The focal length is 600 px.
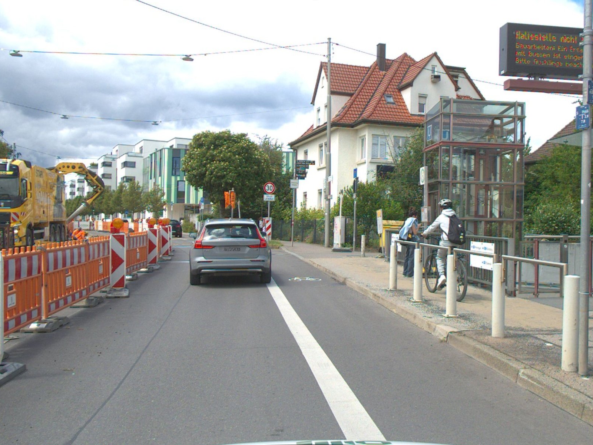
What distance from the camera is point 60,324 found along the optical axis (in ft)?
27.5

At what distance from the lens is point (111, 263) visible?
12.1 m

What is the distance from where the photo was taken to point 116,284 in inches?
468

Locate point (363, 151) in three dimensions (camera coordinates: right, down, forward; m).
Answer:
(4.40, -4.45, 39.43)

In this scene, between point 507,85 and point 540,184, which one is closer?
point 507,85

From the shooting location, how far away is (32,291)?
789 centimetres

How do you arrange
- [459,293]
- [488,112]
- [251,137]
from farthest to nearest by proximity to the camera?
[251,137] > [488,112] > [459,293]

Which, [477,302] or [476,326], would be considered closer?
[476,326]

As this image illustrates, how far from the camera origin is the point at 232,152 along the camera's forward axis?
132 feet

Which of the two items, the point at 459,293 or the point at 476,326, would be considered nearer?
the point at 476,326

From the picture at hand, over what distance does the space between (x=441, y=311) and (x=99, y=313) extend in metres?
5.31

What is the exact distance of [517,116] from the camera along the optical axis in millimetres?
19823

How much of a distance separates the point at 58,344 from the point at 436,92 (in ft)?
118

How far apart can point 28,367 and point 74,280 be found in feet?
13.0

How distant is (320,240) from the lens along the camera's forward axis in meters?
32.9

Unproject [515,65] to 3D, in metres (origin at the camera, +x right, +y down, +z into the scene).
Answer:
(2.51, -1.72, 6.78)

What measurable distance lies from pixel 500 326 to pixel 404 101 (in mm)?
34656

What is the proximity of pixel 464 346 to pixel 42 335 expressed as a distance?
5324 millimetres

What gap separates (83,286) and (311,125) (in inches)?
1541

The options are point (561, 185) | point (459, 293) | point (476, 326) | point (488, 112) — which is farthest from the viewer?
point (561, 185)

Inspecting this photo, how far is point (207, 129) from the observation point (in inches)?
1674

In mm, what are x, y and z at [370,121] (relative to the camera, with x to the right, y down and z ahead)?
(4662, -6051, 37502)

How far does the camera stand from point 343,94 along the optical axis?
42.5 metres
